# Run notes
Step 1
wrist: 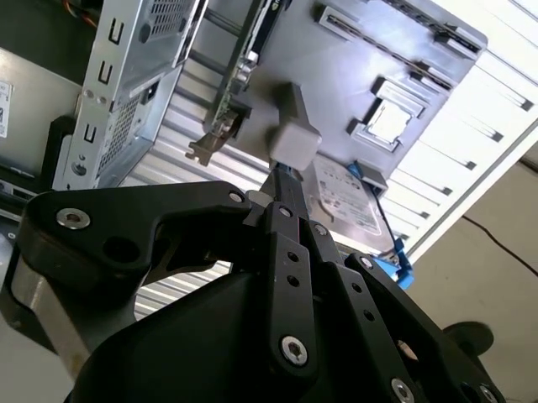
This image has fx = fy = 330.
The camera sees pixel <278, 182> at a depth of 15.0 centimeters.
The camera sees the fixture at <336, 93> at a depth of 33.7 centimeters.
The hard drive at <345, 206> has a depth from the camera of 29.5 centimeters.
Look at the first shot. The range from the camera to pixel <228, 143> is 36.9 centimeters.
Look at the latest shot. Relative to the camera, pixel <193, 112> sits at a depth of 35.7 centimeters.
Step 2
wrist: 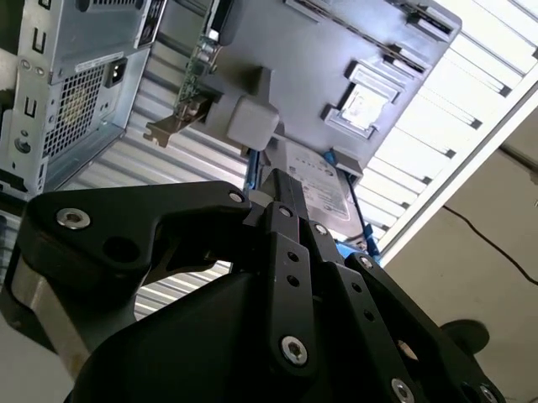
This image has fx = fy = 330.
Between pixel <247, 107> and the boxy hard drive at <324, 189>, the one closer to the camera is pixel <247, 107>.
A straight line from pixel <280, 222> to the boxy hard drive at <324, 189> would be 19.3 centimeters long.
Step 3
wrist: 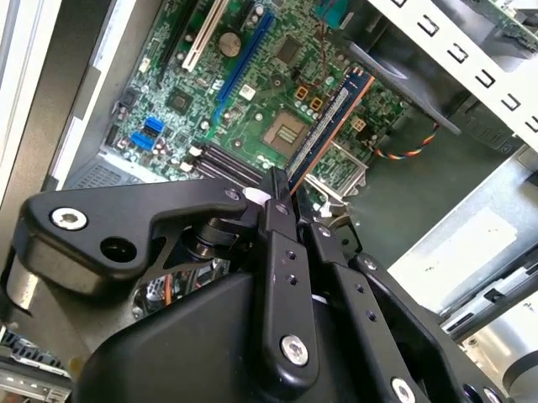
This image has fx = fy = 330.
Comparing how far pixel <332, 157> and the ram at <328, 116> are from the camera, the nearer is the ram at <328, 116>.
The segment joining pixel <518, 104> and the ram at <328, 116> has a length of 12.3 centimeters.
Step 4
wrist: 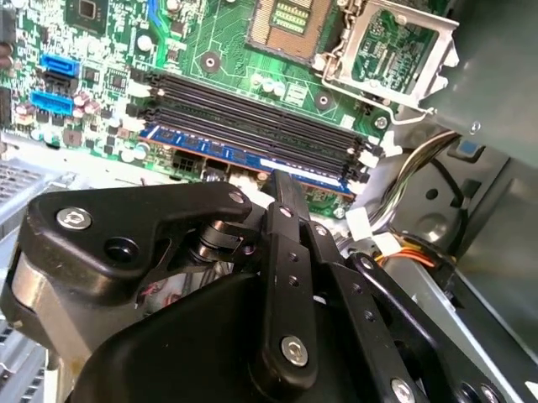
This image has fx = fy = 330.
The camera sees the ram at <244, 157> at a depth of 20.6 centimeters.
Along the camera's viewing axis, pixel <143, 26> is 19.0 centimeters out.
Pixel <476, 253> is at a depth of 26.6 centimeters.
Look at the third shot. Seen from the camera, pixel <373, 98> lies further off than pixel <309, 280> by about 24.8 centimeters.
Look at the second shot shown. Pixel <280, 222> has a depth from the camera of 11.3 centimeters.
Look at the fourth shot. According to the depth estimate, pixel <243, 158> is 20.3 centimeters from the camera.
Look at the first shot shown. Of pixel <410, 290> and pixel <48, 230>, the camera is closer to pixel <48, 230>.
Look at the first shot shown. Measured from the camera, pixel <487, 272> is 157.6 centimeters away.
